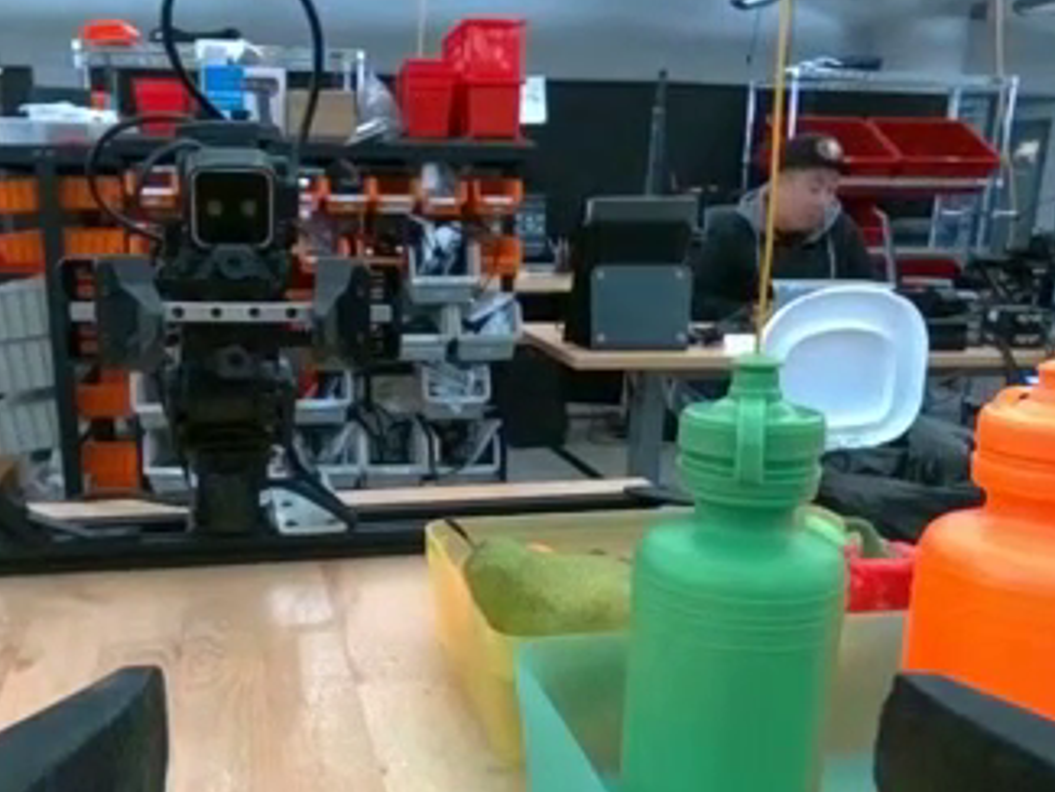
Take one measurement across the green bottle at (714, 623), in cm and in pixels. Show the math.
Real size ≈ 6.5 cm
Endpoints: (634, 618), (835, 631)
Size in pixels = √((835 − 634)² + (631 − 618)²) = 201 px
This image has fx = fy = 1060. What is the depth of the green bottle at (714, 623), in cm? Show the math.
Distance from the camera = focal length × real size / size in pixels = 1060 × 6.5 / 201 = 34.3 cm
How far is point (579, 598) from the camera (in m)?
0.474
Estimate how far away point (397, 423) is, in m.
2.418
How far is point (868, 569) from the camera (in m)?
0.514
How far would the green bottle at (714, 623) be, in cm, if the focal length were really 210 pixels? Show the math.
Distance from the camera = focal length × real size / size in pixels = 210 × 6.5 / 201 = 6.8 cm
